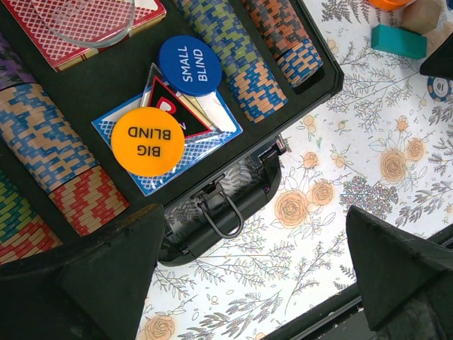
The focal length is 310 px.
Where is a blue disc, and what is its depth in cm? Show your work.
Position in the image: (190, 63)
Endpoints: (160, 51), (220, 81)
Apparent span = √((220 - 160)² + (81 - 51)²) = 67 px
Real span ≈ 4.8 cm
Depth = focal length · real span / apparent span = 310 · 4.8 / 67 = 22.2 cm
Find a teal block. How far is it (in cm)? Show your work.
Position in the image: (398, 42)
Endpoints: (396, 53), (402, 29)
Apparent span = √((402 - 396)² + (53 - 29)²) = 25 px
Real span ≈ 3.0 cm
Depth = focal length · real span / apparent span = 310 · 3.0 / 25 = 37.2 cm
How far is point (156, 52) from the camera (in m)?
0.233
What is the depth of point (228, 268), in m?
0.306
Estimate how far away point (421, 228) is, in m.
0.391
